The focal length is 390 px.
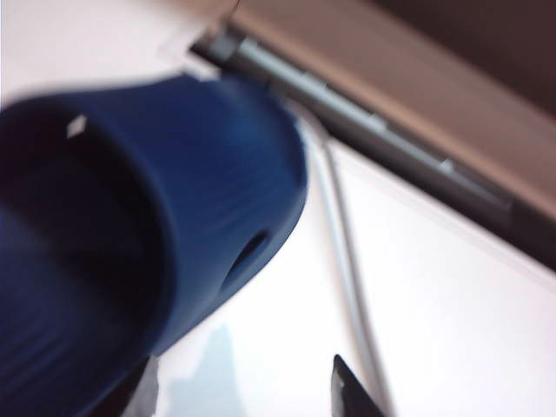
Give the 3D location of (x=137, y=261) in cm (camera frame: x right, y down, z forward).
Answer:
(-6.2, 2.3, 17.0)

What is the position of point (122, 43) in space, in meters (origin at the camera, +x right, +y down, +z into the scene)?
(-0.109, -0.112, 0.271)

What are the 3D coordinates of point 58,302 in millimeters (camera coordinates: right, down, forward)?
(-82, 35, 146)

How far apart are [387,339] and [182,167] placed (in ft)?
0.503

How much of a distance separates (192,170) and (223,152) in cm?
2.3

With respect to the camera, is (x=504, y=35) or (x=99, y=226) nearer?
(x=99, y=226)

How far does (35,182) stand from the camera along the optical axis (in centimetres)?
16.1

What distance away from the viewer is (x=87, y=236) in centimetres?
16.2

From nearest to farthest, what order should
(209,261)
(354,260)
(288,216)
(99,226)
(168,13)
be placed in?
(209,261) < (99,226) < (288,216) < (354,260) < (168,13)

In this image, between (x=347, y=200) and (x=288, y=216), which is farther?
(x=347, y=200)

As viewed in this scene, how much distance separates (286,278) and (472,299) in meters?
0.132

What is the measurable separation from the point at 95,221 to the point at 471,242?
9.87 inches

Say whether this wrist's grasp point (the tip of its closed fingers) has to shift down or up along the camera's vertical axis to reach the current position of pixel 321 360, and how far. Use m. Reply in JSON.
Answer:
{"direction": "down", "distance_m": 0.041}

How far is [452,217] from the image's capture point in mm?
299

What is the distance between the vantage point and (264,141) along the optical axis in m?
0.190

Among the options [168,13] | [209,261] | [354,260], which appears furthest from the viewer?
[168,13]

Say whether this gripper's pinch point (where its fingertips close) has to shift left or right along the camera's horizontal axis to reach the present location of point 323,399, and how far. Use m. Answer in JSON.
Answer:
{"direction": "right", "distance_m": 0.029}

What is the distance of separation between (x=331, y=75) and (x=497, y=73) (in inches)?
5.60

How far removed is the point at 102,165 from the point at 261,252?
0.082 m

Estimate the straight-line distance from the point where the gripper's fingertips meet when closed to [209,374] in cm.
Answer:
9.5

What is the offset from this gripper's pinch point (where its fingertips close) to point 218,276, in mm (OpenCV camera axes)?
(-16, -11, 56)

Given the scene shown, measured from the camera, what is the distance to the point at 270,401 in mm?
182

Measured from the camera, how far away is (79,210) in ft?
0.538

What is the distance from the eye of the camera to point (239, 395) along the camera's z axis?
17.9 cm

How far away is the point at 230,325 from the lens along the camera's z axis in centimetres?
19.5

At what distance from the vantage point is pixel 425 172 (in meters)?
0.317

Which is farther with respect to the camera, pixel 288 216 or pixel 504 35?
pixel 504 35
